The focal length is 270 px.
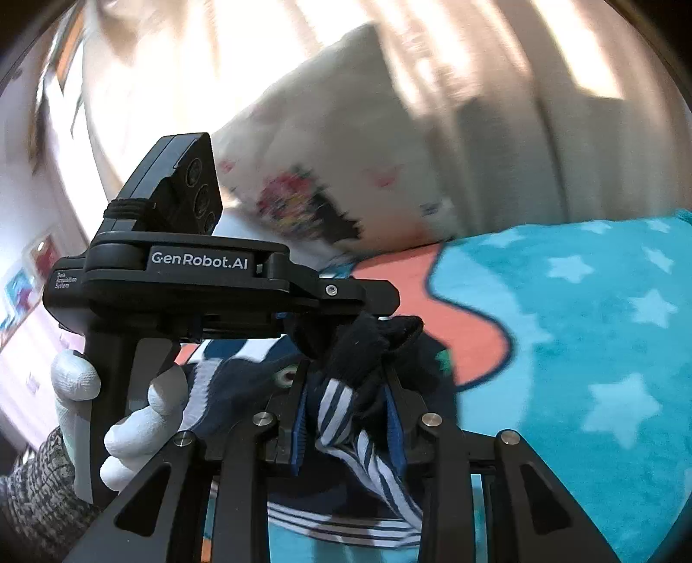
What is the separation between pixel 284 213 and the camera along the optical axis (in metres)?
0.369

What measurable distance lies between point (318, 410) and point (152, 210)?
0.115 m

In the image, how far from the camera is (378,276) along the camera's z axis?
0.345 m

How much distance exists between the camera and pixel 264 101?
257 millimetres

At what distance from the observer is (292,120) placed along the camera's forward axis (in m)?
0.261

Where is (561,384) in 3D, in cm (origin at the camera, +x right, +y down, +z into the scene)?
(14.6, 5.8, 12.5)

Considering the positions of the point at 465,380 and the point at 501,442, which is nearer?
the point at 501,442

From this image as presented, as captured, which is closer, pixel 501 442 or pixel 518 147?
pixel 501 442

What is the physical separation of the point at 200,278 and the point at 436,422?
0.083 meters

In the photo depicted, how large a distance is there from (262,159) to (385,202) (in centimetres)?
17.2

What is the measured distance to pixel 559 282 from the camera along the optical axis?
0.639 ft

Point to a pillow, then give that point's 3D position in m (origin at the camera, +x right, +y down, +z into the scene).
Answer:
(346,143), at (0.005, -0.175, 0.266)

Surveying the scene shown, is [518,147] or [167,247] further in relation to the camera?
[518,147]

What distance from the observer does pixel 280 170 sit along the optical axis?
310mm

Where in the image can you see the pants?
[359,364]

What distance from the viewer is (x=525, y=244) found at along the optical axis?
0.264 m

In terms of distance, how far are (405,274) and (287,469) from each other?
0.287 metres

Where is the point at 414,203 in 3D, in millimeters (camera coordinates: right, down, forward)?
(92, -120, 316)

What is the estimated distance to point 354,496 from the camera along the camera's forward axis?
12.5 centimetres
